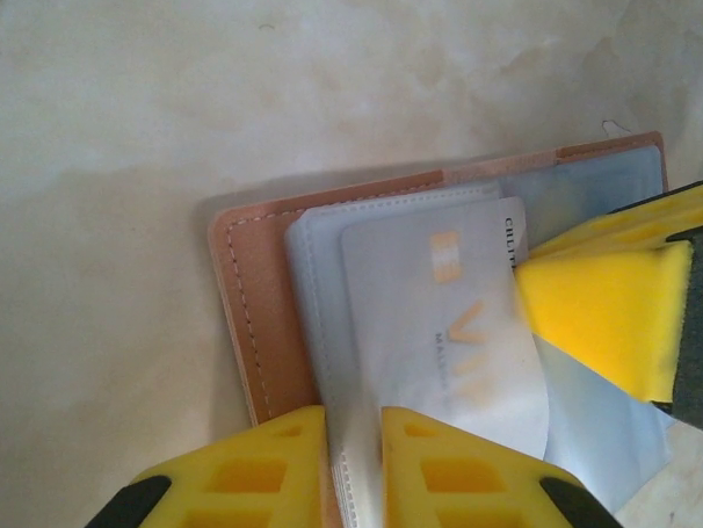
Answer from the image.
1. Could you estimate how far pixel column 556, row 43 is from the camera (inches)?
5.5 inches
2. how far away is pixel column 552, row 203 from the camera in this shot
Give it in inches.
5.0 inches
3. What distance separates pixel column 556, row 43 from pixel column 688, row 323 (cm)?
9.5 centimeters
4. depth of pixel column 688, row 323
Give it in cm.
8.6 centimeters
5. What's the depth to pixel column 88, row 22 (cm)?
7.6 centimeters
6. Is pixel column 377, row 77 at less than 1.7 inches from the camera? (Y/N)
N
